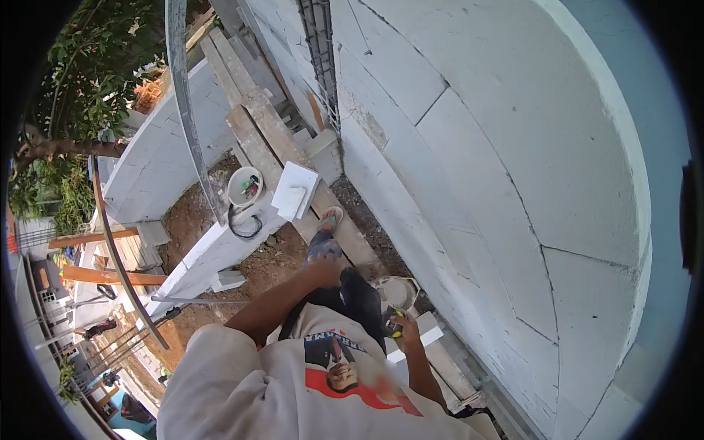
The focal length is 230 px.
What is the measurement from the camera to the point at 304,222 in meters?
1.301

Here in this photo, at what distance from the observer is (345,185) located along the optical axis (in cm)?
301.6

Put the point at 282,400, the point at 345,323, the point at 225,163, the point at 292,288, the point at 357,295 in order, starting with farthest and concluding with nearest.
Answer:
the point at 225,163
the point at 357,295
the point at 345,323
the point at 292,288
the point at 282,400

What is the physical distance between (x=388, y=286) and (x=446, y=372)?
1.065 metres

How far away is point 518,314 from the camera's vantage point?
462mm

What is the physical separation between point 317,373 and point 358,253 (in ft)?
3.516

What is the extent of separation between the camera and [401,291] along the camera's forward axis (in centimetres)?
122.8

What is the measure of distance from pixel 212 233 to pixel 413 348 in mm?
1489

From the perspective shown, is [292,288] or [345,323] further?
[345,323]

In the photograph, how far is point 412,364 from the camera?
1.638ft

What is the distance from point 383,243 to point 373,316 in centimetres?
232.4

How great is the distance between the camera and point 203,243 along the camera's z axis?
1436mm

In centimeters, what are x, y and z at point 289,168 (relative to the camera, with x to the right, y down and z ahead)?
(-33.4, -26.3, 114.4)

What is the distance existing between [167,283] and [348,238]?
1.747 m

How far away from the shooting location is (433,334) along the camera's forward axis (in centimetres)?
118.2

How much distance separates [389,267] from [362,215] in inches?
31.89

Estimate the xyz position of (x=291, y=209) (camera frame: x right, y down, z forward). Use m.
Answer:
(-0.323, -0.050, 1.158)

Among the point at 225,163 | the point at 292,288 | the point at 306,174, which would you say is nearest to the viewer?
the point at 292,288

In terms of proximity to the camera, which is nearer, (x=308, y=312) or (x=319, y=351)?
(x=319, y=351)

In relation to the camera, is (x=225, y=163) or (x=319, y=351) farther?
(x=225, y=163)

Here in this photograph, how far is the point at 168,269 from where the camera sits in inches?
123.48

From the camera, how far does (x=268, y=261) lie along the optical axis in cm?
318.7

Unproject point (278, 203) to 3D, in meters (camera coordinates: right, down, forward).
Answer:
(-0.402, -0.081, 1.166)
